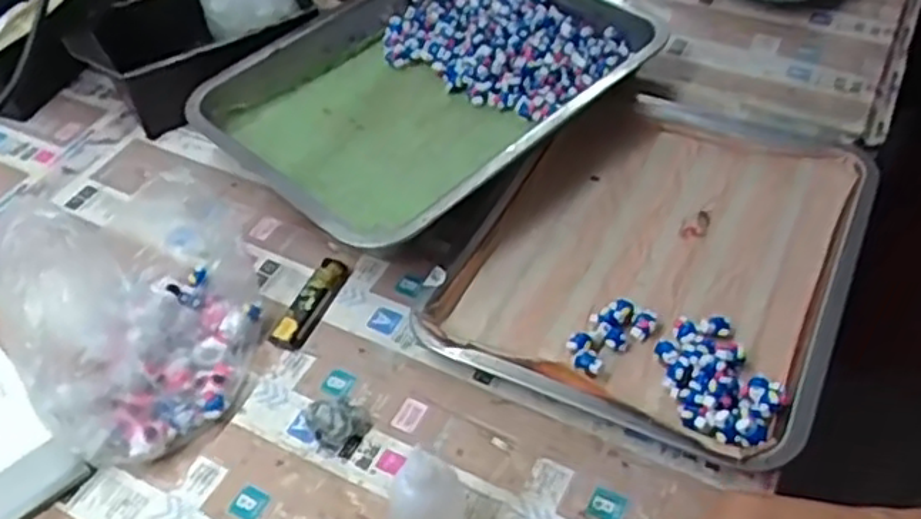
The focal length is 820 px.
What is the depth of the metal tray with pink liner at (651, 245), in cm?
60.4
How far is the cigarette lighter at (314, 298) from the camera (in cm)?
60.6
